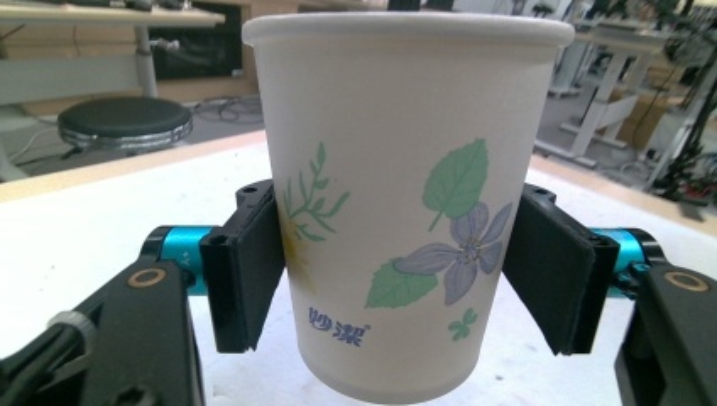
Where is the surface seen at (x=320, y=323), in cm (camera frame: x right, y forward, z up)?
(-0.8, 8.3, -2.8)

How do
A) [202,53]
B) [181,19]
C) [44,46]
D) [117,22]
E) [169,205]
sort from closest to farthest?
1. [169,205]
2. [117,22]
3. [181,19]
4. [44,46]
5. [202,53]

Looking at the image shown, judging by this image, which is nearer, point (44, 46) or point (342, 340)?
point (342, 340)

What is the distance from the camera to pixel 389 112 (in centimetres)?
5.9

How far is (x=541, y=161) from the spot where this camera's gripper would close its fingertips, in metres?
0.445

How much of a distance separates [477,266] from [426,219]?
1.8 cm

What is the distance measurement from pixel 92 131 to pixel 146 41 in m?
0.837

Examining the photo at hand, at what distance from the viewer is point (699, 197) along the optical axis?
4.525 feet

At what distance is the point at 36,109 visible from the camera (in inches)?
71.05

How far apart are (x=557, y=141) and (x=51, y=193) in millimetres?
2895

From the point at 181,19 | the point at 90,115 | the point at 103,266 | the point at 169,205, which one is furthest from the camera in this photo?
the point at 181,19

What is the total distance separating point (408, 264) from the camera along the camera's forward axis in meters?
0.070

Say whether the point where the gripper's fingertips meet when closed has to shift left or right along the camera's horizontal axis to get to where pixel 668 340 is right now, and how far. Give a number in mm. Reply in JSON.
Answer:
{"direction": "right", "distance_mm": 35}

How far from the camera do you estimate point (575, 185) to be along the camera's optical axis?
0.423 m

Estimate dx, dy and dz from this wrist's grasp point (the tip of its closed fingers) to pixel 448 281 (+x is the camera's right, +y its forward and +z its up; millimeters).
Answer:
(8, -39, -9)

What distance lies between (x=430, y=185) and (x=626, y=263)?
0.149 ft

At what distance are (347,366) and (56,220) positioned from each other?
25.1cm

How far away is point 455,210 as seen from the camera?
6.8 cm

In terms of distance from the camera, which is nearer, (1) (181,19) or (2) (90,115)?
(2) (90,115)

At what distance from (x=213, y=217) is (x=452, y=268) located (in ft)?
0.751

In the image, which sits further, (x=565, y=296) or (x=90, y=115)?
(x=90, y=115)

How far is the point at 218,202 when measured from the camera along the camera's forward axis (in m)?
0.284

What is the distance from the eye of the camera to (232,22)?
7.576ft

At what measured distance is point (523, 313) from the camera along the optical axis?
22.0 cm

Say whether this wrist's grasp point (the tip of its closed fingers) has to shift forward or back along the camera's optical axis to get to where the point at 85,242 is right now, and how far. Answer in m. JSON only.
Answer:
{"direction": "forward", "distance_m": 0.112}

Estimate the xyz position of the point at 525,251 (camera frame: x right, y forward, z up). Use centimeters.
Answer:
(3.9, 8.4, -1.2)

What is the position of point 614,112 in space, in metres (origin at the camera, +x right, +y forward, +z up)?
(1.675, 2.364, 0.575)
